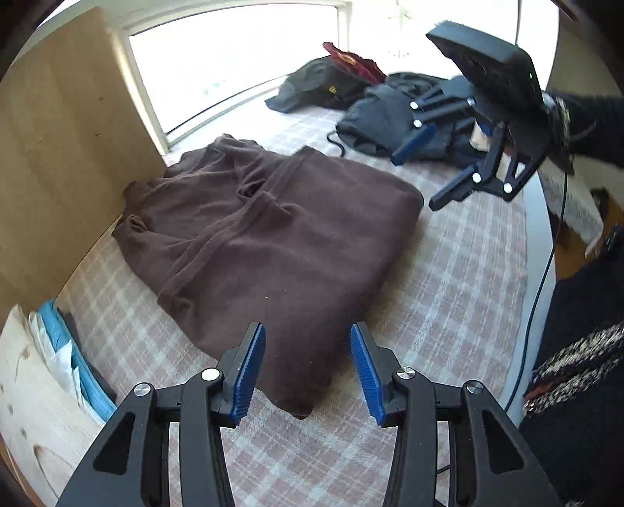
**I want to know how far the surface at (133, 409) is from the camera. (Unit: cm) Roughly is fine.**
The camera is 5 centimeters from the surface at (133, 409).

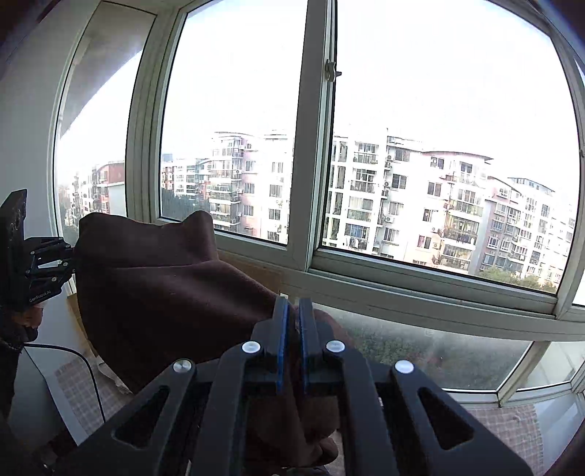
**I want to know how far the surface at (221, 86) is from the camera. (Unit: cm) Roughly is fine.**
The camera is 60 centimeters from the surface at (221, 86).

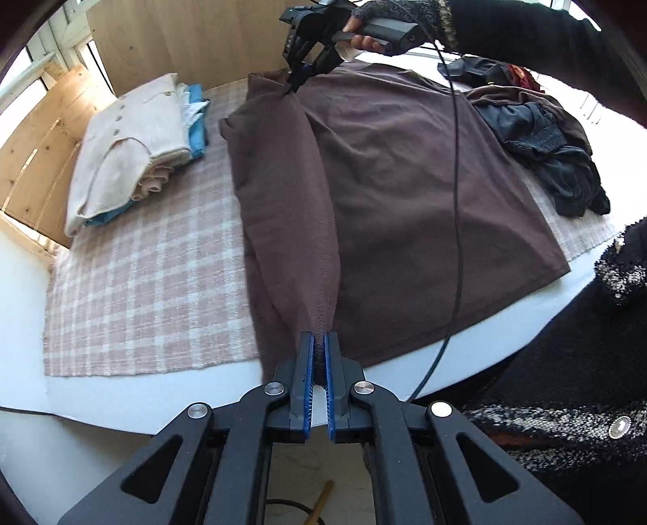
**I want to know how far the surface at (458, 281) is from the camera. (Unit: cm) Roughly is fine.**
The camera is 23 centimeters from the surface at (458, 281).

